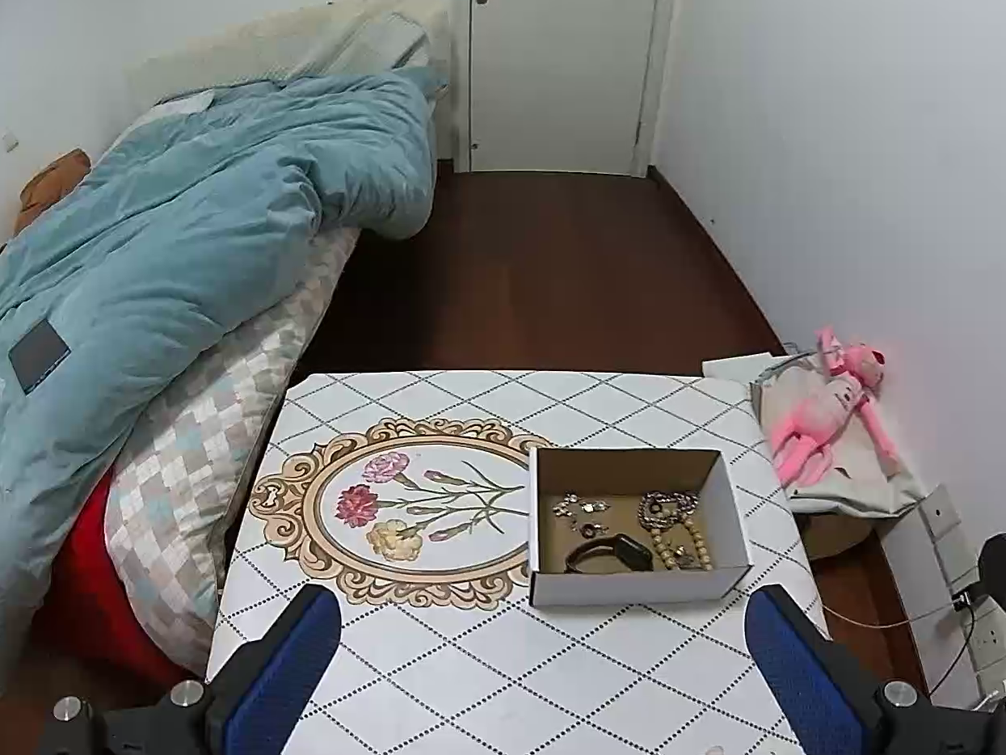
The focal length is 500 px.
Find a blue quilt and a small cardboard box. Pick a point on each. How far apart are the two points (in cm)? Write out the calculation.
Blue quilt: pixel (187, 231), depth ~ 47.6 cm
Small cardboard box: pixel (614, 475), depth ~ 45.7 cm
Gap across the image ~ 60.3 cm
Depth gap = 47.6 - 45.7 = 1.9 cm
Straight-line distance = sqrt(gap across the image**2 + depth gap**2) = sqrt(60.3**2 + 1.9**2) = 60.3 cm
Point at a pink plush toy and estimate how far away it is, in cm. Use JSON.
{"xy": [802, 439], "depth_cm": 88.0}
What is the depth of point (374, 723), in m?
0.330
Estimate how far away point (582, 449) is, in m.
0.428
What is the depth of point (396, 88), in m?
1.237
